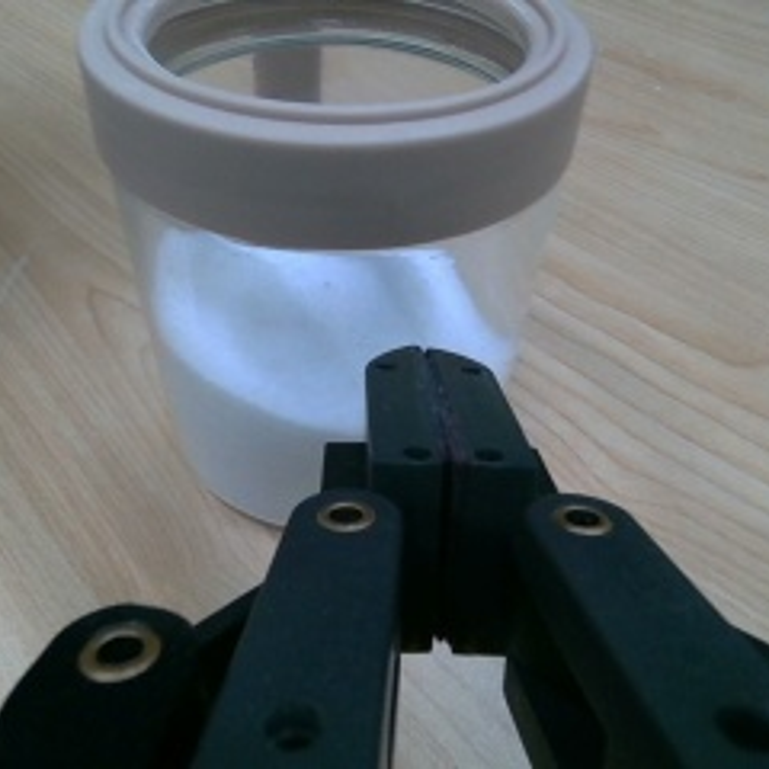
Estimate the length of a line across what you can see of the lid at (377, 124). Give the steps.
Real size ≈ 6.9 cm
Opposite edges: (94, 124), (578, 124)
Size in the image = 578 − 94 = 484 px
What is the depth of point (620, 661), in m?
0.053
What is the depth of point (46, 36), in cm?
33.2
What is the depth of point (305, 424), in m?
0.108
